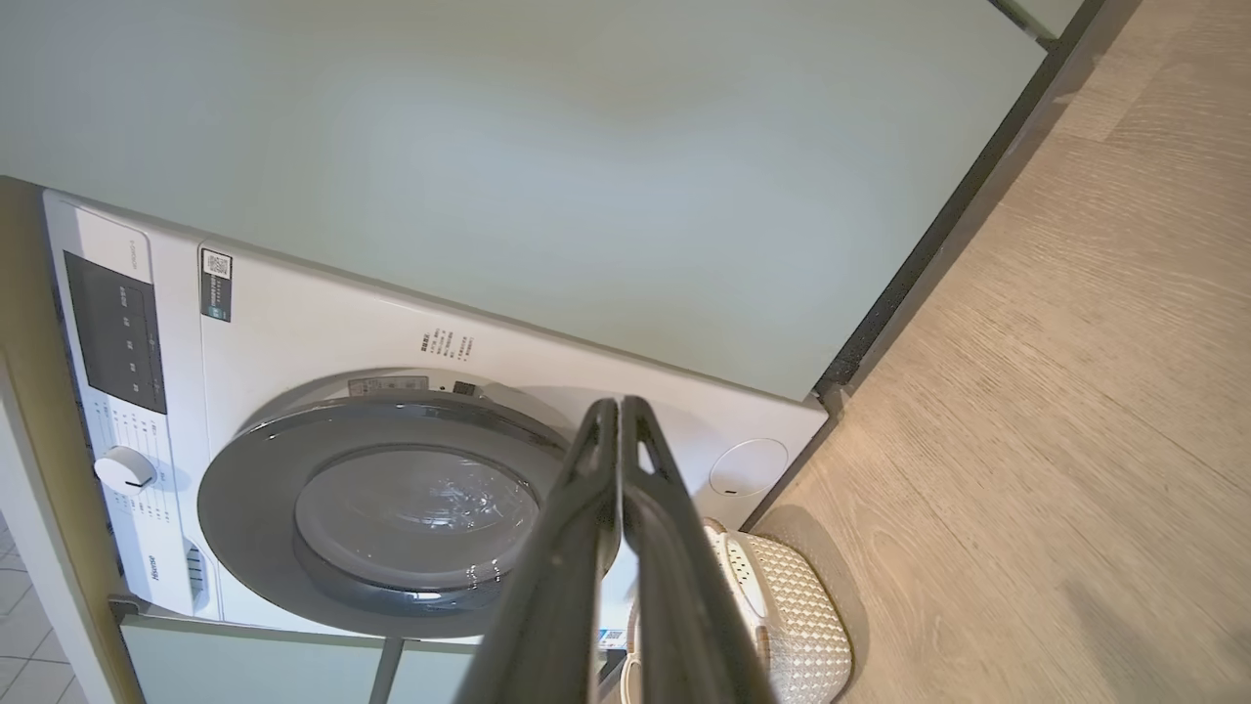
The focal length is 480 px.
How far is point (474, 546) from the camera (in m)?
0.657
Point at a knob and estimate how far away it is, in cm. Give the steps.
Position in the image: (123, 468)
Edges: (106, 451), (142, 488)
Apparent size = sqrt((142 - 106)**2 + (488 - 451)**2) = 52 px
True size ~ 5.2 cm
Depth = focal length * true size / apparent size = 480 * 5.2 / 52 = 48.0 cm
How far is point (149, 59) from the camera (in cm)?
30.6
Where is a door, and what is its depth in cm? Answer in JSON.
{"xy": [254, 488], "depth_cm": 49.7}
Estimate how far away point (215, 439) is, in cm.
48.3
